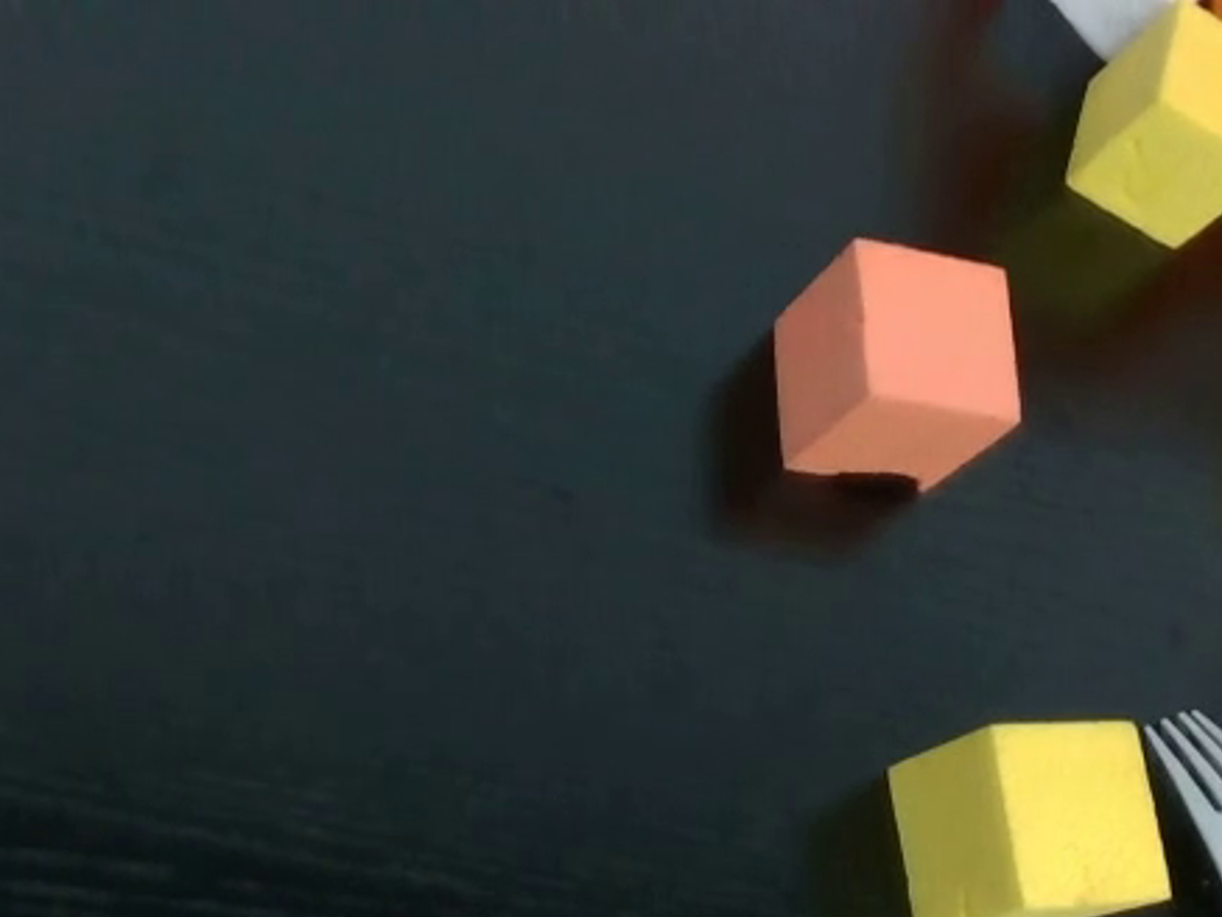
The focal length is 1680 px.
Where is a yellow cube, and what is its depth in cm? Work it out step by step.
Location: (1027, 828)
Opposite edges: (903, 847), (1150, 802)
Span in the image = √((1150 − 903)² + (847 − 802)²) = 251 px
Physical span ≈ 4.9 cm
Depth = focal length × physical span ÷ span in the image = 1680 × 4.9 ÷ 251 = 32.8 cm
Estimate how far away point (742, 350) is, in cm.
37.1
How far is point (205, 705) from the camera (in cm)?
29.8
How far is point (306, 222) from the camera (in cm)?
33.6
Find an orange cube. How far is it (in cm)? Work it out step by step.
Location: (896, 362)
Opposite edges: (778, 364), (1013, 364)
Span in the image = 1013 − 778 = 235 px
Physical span ≈ 5.0 cm
Depth = focal length × physical span ÷ span in the image = 1680 × 5.0 ÷ 235 = 35.7 cm
